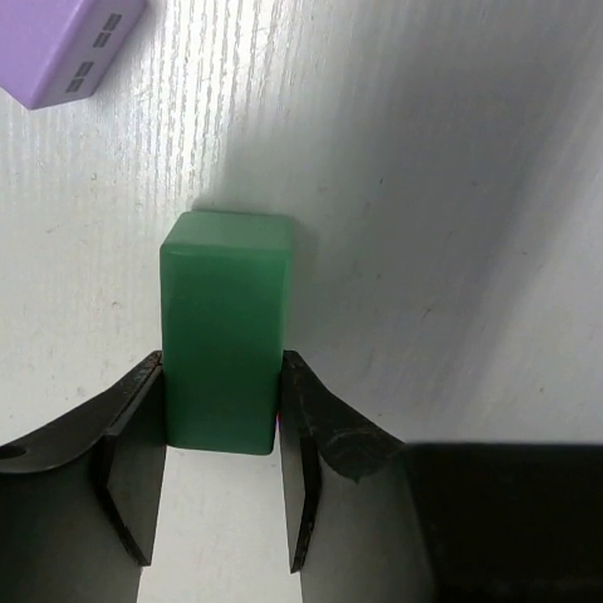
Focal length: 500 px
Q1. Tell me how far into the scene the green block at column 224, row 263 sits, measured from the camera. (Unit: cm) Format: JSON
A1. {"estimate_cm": 11.1}

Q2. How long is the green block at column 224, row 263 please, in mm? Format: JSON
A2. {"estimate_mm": 63}

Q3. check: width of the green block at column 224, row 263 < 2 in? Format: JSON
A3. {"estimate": true}

